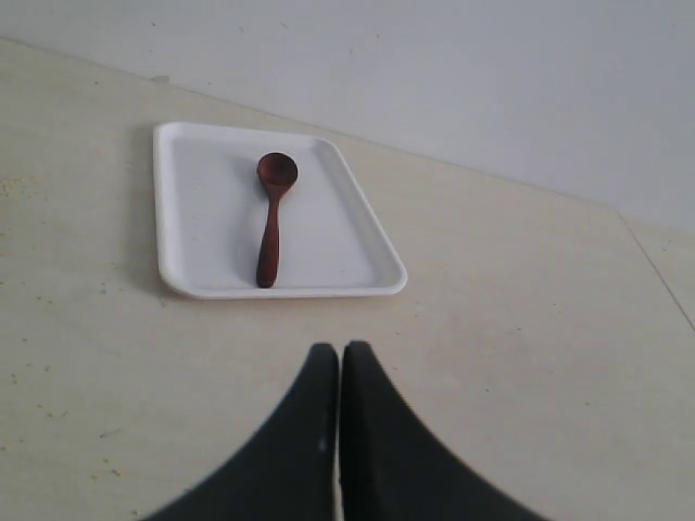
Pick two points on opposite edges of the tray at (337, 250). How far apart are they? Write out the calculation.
True size ≈ 19.8 cm
Edge pixels: (156, 210), (371, 210)
Apparent size = 371 - 156 = 215 px
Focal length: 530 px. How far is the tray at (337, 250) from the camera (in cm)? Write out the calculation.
Depth = focal length * true size / apparent size = 530 * 19.8 / 215 = 48.8 cm
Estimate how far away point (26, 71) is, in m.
0.59
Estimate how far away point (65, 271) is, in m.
0.37
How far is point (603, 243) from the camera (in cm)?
62.3
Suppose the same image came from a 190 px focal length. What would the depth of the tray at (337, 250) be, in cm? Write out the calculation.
Depth = focal length * true size / apparent size = 190 * 19.8 / 215 = 17.5 cm
